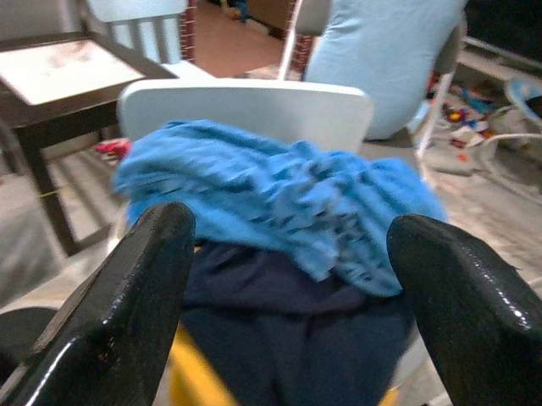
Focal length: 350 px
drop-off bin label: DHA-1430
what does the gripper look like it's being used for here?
it looks like it's about to pick up or handle the fabric piled on the chair.
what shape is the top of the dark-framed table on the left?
flat with straight edges
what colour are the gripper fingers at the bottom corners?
the gripper fingers are black.
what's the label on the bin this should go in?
DHA-1430
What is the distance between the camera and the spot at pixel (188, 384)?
9.5 inches
